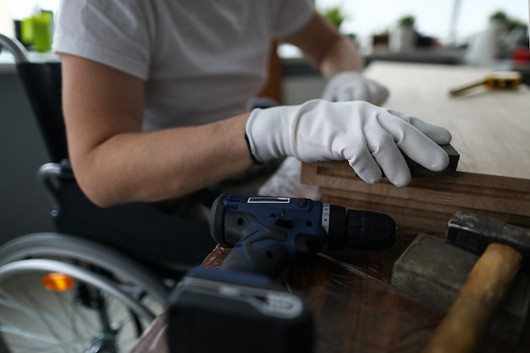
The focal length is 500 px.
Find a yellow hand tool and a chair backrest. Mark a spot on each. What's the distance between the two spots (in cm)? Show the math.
Yellow hand tool: at (493, 82), depth ≈ 101.7 cm
Chair backrest: at (46, 103), depth ≈ 78.2 cm
Gap across the image ≈ 81.2 cm
Depth gap = 101.7 − 78.2 = 23.5 cm
Distance = √(gap across the image² + depth gap²) = √(81.2² + 23.5²) = 84.5 cm
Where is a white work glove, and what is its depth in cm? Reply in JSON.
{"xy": [349, 138], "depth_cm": 54.0}
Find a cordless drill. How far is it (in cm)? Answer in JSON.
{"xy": [289, 231], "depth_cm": 48.6}
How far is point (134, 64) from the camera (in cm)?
69.7
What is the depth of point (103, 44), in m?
0.66
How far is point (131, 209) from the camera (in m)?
0.76
